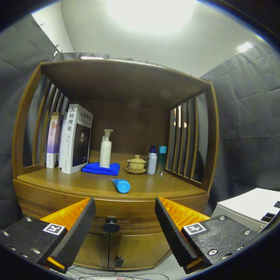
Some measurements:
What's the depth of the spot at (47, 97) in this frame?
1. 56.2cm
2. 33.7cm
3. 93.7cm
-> 2
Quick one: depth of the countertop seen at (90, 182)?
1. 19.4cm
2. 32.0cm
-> 2
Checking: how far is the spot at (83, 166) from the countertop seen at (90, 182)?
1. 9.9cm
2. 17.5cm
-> 2
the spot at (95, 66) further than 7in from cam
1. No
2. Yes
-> 2
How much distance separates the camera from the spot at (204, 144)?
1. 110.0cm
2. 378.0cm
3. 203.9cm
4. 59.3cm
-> 1
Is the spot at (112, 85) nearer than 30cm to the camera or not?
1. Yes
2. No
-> 2
